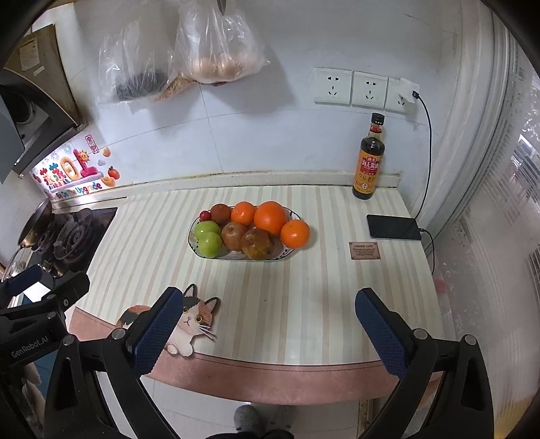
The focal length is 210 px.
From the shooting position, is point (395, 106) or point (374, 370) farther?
point (395, 106)

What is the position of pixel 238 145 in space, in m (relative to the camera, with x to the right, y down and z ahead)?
(-0.080, -0.226, 0.526)

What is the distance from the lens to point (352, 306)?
1.223 feet

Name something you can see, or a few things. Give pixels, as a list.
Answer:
- fruit plate (193, 238)

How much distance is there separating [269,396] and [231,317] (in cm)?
17.6

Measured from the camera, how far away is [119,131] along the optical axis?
0.47 metres

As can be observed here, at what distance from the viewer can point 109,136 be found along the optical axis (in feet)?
1.56

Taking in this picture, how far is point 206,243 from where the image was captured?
417 millimetres

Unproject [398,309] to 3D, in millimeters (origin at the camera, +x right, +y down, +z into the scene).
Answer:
(270, 166, 349)

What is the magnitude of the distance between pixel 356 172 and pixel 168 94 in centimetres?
50.7

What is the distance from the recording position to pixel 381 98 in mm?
366

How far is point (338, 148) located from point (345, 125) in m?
0.07

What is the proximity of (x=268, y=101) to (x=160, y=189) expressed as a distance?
46.6 cm

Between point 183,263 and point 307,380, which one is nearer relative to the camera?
point 307,380

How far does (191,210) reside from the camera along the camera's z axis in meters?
0.58

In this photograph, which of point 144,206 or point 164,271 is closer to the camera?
point 164,271

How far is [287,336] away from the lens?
1.152ft

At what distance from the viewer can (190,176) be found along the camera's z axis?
0.62 meters
